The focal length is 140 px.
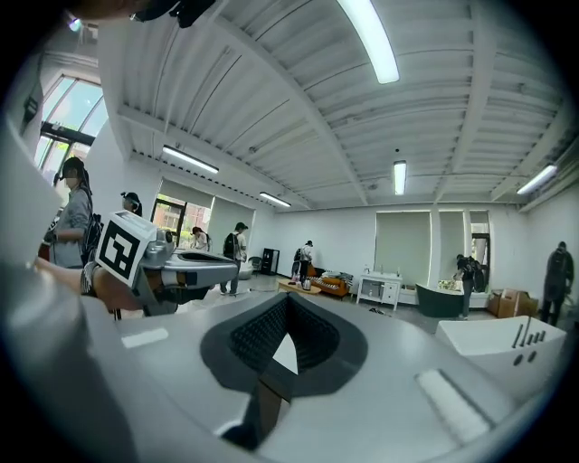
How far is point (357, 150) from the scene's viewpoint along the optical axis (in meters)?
1.988

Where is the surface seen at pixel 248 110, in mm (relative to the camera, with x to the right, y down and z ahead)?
(-563, -1593, 1510)

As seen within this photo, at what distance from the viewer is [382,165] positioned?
7.209 feet

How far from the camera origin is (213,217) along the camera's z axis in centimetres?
445.5

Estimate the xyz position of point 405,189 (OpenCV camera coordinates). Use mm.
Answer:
(2904, -922, 2744)

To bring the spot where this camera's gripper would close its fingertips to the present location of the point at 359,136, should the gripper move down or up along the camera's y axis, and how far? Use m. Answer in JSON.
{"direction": "up", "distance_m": 1.391}

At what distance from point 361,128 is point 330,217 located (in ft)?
10.784

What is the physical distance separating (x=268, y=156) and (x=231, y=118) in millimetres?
1054

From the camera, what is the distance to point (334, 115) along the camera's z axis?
1.437 m

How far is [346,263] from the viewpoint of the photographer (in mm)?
4045

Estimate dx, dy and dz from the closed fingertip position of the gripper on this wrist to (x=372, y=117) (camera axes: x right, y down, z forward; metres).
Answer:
(1.061, -1.444, 1.194)

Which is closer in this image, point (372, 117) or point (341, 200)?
point (372, 117)

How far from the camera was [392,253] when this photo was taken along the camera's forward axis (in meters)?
3.337

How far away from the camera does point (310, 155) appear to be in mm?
2372

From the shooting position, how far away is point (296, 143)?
2104 mm

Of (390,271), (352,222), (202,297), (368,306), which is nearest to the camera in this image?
(202,297)

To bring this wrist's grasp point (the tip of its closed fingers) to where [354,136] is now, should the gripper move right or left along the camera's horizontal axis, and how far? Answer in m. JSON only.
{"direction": "right", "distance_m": 0.971}

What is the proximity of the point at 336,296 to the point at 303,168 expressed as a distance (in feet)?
11.296

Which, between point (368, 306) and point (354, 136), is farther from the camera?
point (368, 306)

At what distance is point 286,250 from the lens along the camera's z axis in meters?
5.527

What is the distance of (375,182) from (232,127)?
108.28 inches

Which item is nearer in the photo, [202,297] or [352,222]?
[202,297]

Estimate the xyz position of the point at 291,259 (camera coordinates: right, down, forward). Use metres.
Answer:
(0.097, 1.323, 5.278)

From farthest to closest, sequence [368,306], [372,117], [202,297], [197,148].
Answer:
[368,306] → [197,148] → [372,117] → [202,297]

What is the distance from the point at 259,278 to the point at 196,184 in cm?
384.2

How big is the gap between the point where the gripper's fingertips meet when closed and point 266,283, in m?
4.521

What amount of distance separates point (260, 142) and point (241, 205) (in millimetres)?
3358
